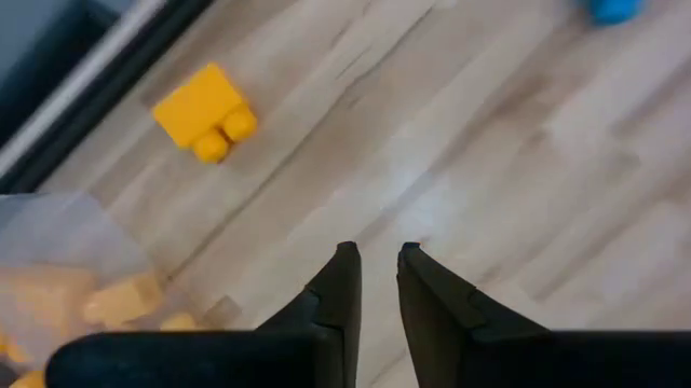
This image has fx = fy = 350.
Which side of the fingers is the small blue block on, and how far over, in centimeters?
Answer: 20.1 to the right
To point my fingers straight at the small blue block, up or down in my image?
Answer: up
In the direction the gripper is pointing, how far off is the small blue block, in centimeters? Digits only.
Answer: 21.9
